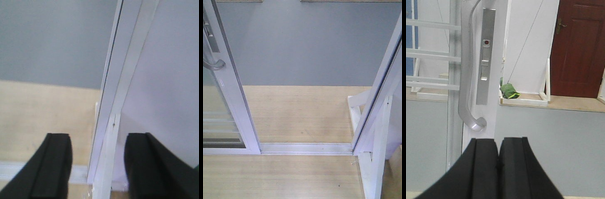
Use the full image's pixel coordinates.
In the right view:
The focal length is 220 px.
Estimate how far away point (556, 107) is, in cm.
285.4
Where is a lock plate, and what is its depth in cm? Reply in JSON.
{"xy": [485, 58], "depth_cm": 49.7}
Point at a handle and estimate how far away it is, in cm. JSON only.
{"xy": [465, 80], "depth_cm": 47.4}
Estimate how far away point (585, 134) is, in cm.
222.4
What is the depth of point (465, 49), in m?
0.44
